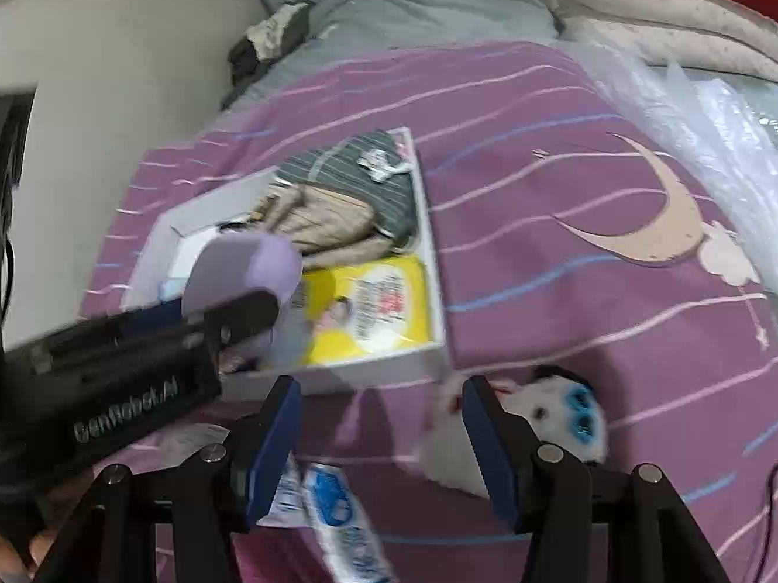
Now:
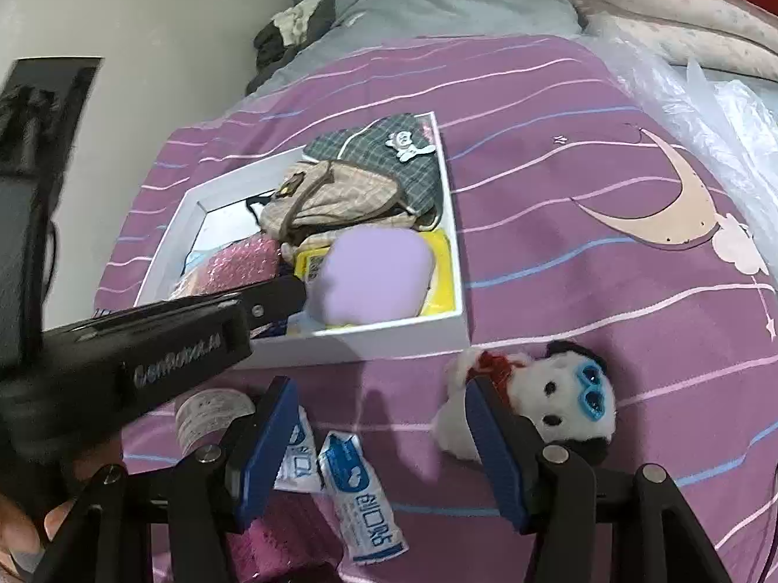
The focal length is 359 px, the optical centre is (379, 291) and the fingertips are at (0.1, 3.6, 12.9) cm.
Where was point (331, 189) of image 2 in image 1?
[304, 214]
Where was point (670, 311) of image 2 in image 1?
[657, 330]
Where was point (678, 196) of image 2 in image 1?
[663, 207]
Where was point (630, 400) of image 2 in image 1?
[621, 422]
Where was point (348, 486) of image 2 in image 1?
[335, 519]
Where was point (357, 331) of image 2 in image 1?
[334, 365]
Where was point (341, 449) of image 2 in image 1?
[326, 482]
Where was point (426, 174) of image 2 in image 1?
[401, 194]
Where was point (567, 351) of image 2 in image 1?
[554, 376]
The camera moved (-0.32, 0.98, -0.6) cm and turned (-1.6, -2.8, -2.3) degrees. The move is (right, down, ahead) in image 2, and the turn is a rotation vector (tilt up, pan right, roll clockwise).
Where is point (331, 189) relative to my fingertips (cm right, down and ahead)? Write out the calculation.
Same point in image 1: (304, 214)
Lens distortion: small
With the camera's turn undone = (304, 214) rotated by (1.6, 2.8, 2.3) degrees = (325, 202)
Parallax in y = 202 - 189 = 13 px
Pixels from centre = 202 - 291 = -89 px
Depth = (focal length * move down - pixels from centre * move ahead) / parallax = (359 * 0.98 - (-89) * (-0.6)) / 13 = (351.82 - 53.4) / 13 = 298.42 / 13 = 23.0 cm
Right of the camera: about -3.2 cm
Down from the camera: about -6.7 cm
Offset = (right, down, depth) - fingertips = (-3.2, -6.7, 23.0) - (0.1, 3.6, 12.9) = (-3.3, -10.3, 10.1) cm
Between the fingers? no
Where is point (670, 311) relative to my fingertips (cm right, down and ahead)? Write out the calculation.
Same point in image 1: (657, 330)
Lens distortion: too large to triangulate
Depth by eye: about 13.2 cm
Right of the camera: about 14.1 cm
Down from the camera: about 1.0 cm
Offset = (right, down, depth) - fingertips = (14.1, 1.0, 13.2) - (0.1, 3.6, 12.9) = (14.0, -2.6, 0.3) cm
Between the fingers? no
